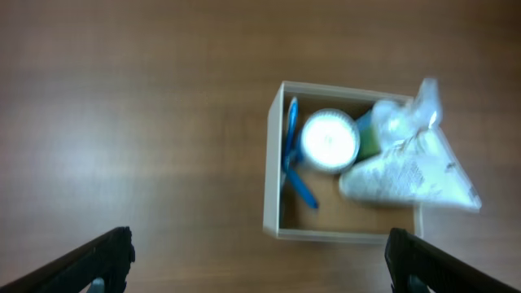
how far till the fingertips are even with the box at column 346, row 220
25.0 cm

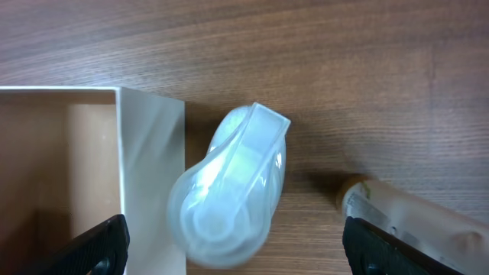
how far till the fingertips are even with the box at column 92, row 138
16.9 cm

